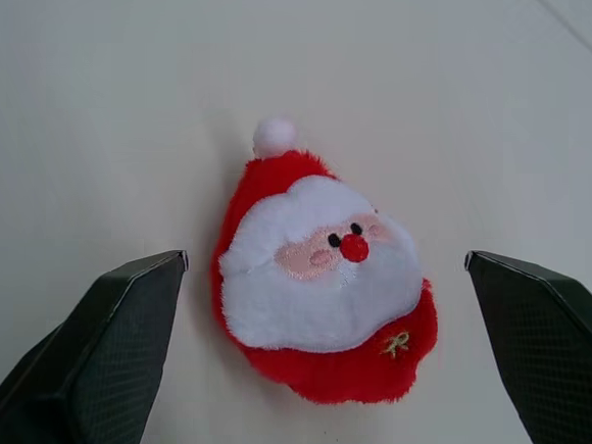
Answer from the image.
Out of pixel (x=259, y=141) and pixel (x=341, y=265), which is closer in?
Pretty sure it's pixel (x=341, y=265).
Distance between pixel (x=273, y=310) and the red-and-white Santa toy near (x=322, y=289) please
About 0.6 inches.
